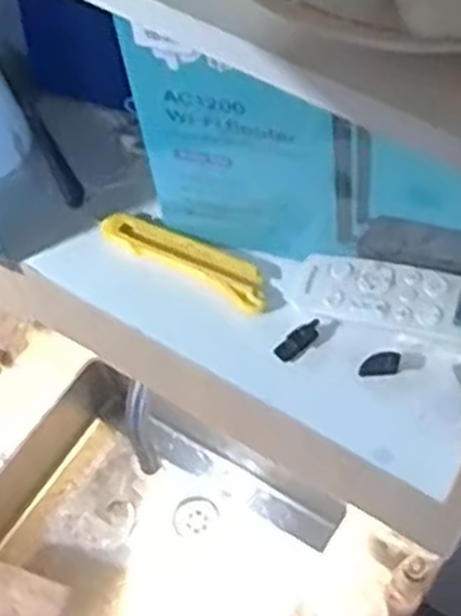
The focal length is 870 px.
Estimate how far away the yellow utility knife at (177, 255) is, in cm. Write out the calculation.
Edges: (104, 218), (267, 303)
True size parallel to the image plane ≈ 14.0 cm
Size in pixels = √((267 − 104)² + (303 − 218)²) = 184 px
Distance from the camera = focal length × true size ÷ size in pixels = 870 × 14.0 ÷ 184 = 66.2 cm
